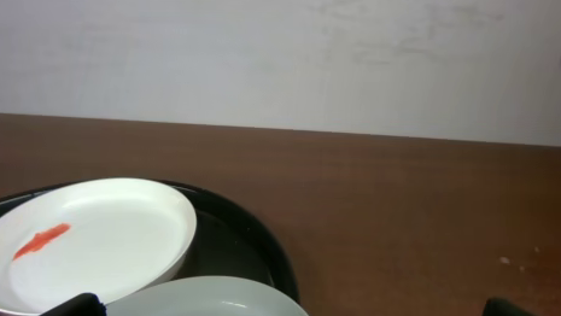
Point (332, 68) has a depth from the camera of twenty-three inches.
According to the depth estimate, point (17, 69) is twenty-five inches from the camera.
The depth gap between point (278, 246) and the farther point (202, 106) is eleven inches.
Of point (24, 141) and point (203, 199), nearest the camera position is point (203, 199).
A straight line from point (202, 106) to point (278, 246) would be fourteen inches long.
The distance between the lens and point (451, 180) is twenty inches.
